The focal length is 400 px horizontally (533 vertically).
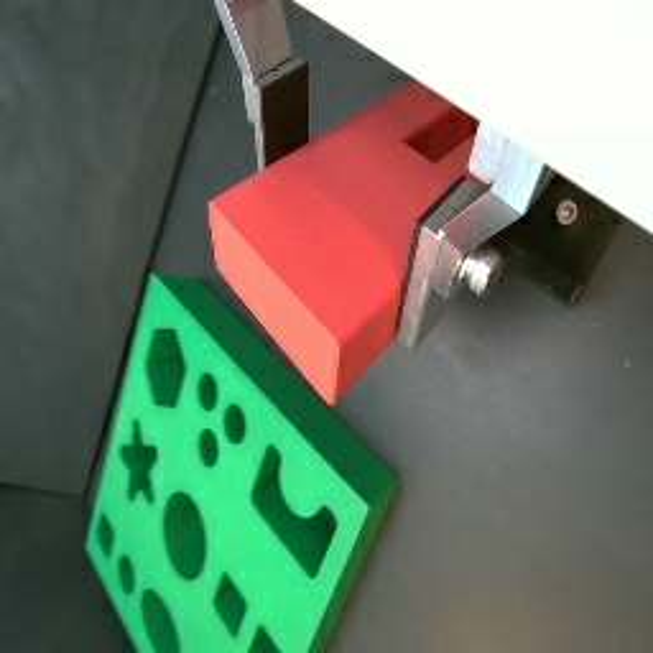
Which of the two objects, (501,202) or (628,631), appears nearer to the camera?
(501,202)

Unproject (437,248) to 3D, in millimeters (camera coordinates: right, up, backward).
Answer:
(32, 16, -107)

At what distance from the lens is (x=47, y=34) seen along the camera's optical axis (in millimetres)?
330

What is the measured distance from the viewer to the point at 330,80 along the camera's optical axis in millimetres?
299

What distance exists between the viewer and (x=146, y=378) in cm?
34.0

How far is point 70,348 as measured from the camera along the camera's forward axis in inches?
16.59

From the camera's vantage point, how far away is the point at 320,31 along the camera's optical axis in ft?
0.994

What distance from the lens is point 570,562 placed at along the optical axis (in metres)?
0.219

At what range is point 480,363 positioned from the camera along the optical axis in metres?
0.243

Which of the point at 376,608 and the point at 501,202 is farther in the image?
the point at 376,608

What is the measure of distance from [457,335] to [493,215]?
16.0 centimetres

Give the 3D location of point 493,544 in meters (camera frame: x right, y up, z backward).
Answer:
(0.106, -0.098, -0.240)

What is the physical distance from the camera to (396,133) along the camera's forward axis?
17.0 cm

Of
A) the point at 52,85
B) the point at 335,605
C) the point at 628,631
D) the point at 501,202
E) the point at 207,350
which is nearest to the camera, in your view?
the point at 501,202

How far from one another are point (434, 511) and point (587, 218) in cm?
15.7

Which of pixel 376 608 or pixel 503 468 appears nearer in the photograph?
pixel 503 468

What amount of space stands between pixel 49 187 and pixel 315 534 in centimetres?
33.4

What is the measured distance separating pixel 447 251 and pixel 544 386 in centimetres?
15.7

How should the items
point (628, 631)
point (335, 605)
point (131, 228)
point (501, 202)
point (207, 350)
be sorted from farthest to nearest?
point (131, 228) → point (207, 350) → point (335, 605) → point (628, 631) → point (501, 202)

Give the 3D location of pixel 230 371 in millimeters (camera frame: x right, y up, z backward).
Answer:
(-63, -23, -287)

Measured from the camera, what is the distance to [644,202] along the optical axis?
0.199 feet

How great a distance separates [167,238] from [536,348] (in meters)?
0.336

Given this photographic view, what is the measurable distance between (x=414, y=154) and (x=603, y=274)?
12.6 centimetres
